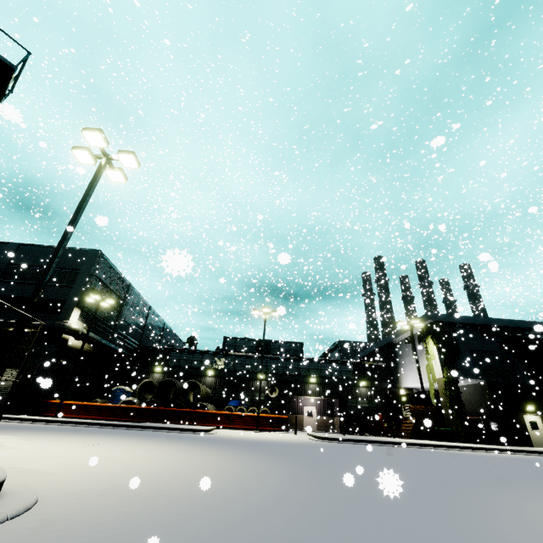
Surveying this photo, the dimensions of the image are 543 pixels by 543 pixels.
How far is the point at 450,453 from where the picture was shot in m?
14.9

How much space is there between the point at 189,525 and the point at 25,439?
391 inches

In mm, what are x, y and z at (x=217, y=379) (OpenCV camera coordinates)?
(-6254, 12557, 31516)

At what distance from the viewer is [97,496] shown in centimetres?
369

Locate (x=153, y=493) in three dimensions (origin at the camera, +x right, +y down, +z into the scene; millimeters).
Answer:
(-1727, 3261, 3990)

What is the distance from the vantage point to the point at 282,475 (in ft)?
19.5

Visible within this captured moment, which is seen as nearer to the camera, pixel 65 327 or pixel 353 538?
pixel 353 538

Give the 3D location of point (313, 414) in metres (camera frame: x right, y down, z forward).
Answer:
(4.99, 16.98, 32.25)

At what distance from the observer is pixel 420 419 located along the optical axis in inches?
933

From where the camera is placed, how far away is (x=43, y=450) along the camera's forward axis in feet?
23.6

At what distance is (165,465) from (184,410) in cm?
1773

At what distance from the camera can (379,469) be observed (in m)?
7.69

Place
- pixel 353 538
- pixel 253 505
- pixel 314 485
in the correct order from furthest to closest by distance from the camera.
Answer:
pixel 314 485
pixel 253 505
pixel 353 538

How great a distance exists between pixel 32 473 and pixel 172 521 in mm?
3232

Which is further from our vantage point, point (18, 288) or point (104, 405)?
point (18, 288)

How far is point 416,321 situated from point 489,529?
24.9m

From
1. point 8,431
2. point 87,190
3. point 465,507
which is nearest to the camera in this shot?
point 465,507

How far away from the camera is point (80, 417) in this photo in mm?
21328

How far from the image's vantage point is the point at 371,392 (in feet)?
105

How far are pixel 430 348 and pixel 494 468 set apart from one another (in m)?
17.6

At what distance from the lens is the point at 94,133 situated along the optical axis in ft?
32.8

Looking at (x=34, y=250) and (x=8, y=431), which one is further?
(x=34, y=250)

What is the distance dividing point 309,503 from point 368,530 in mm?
1139
